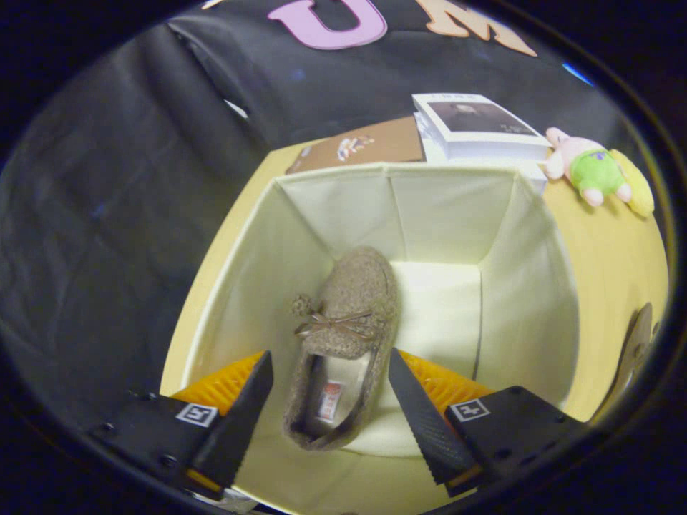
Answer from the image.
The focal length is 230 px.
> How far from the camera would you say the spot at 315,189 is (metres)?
0.187
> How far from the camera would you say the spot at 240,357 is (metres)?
0.132
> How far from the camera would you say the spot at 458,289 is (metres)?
0.231
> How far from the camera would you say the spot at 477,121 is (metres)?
0.259
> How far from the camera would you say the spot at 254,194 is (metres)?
0.540
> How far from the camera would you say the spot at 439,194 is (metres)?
0.159
